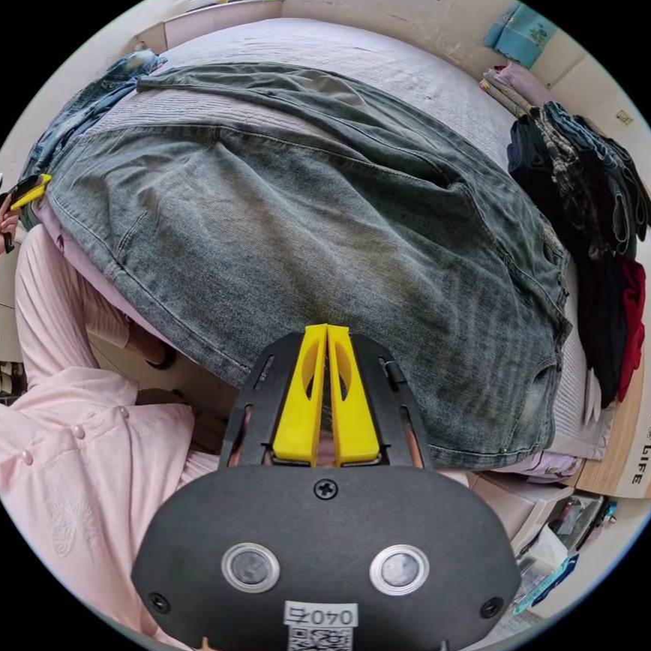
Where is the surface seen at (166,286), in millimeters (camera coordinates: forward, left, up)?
(143, 131, 32)

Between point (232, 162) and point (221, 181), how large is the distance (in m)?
0.025

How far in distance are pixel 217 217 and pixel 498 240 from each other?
301mm

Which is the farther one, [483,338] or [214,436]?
[214,436]

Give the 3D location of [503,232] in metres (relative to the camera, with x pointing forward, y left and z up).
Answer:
(0.192, -0.225, 0.118)

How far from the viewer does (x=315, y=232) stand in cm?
16.7

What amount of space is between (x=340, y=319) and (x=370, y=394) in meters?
0.090

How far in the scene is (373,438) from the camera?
0.203ft

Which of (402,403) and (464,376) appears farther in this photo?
(464,376)

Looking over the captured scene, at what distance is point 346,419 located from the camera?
6.8 cm

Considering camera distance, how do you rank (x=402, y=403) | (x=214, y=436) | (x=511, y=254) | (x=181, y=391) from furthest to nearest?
1. (x=181, y=391)
2. (x=214, y=436)
3. (x=511, y=254)
4. (x=402, y=403)

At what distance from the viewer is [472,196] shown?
15.7cm

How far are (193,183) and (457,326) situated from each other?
0.283 m

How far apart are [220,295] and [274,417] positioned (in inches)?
4.58

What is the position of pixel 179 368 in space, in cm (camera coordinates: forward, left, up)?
(56.9, 46.5, -13.6)

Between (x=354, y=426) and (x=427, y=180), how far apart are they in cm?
23.0

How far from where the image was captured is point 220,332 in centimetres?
14.7

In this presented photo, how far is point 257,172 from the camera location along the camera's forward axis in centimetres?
17.0

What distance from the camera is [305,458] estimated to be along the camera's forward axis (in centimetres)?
5.8

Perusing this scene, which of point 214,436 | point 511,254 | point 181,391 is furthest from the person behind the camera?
point 181,391

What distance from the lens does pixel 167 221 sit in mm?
145

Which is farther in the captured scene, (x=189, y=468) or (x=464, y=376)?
(x=189, y=468)

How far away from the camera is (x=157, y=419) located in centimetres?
23.1
